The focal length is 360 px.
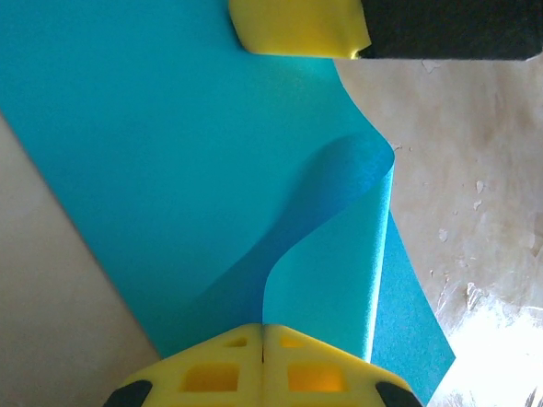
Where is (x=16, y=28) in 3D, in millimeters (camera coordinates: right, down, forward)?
(-50, -34, 69)

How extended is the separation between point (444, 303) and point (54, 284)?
161 millimetres

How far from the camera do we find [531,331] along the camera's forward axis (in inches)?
9.32

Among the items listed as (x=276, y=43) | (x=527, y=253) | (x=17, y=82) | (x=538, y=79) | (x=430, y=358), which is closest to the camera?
(x=17, y=82)

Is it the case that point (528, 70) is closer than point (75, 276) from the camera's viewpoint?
No

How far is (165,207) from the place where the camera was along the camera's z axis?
86mm

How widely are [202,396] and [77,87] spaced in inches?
2.62

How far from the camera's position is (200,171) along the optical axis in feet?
0.303

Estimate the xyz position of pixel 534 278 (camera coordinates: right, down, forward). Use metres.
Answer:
(0.175, 0.050, 0.243)

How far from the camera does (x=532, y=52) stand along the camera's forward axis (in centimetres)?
7.6

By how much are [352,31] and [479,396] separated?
197mm

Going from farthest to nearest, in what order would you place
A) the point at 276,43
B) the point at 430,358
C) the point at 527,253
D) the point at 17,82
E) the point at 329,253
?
the point at 527,253, the point at 430,358, the point at 329,253, the point at 276,43, the point at 17,82

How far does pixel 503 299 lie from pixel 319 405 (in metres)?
0.200

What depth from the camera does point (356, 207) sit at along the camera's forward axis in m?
0.121

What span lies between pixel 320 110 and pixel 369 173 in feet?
0.090

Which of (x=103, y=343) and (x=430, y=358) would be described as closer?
(x=103, y=343)

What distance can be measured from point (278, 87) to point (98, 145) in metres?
0.056

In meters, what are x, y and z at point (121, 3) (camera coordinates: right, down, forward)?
(-0.035, -0.046, 0.082)

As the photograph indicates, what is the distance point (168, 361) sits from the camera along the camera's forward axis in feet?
0.231

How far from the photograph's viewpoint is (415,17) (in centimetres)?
7.4

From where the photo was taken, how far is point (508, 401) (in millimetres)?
209

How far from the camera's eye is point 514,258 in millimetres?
223

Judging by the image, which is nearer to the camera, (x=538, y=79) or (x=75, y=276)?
(x=75, y=276)
